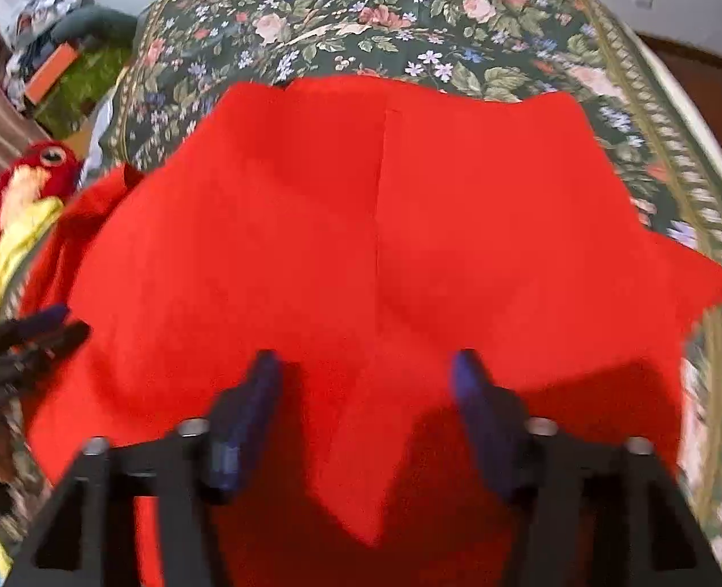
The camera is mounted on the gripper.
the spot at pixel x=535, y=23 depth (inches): 9.8
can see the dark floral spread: yes
